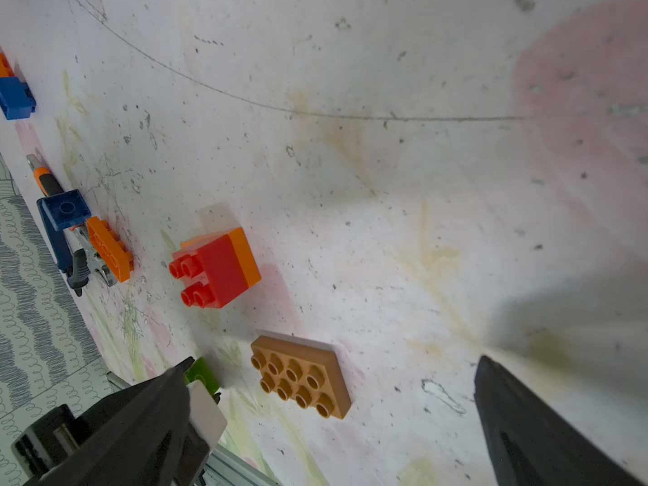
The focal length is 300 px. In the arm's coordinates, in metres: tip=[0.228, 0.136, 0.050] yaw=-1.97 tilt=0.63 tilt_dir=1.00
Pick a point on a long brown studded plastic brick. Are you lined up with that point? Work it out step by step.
Long brown studded plastic brick: at (299, 370)
Spot straight below the gripper: (391, 307)
Gap right in the picture ≈ -0.047 m
Gap up in the picture ≈ -0.056 m
Picture right, in the arm's axes = (cos(yaw), sin(yaw)) = (cos(-1.97), sin(-1.97)) = (-0.389, -0.921)
Picture up, in the arm's axes = (-sin(yaw), cos(yaw)) = (0.921, -0.389)
Move = gap right × picture right + gap up × picture up = -0.047 × (-0.389, -0.921) + (-0.056) × (0.921, -0.389) = (-0.033, 0.065) m
Goal = tip + move = (0.228, 0.136) + (-0.033, 0.065) = (0.195, 0.201) m
Length of the move = √((-0.033)² + 0.065²) = 0.073 m
Lined up (within 0.02 m)? 0.073 ≥ 0.02, so no
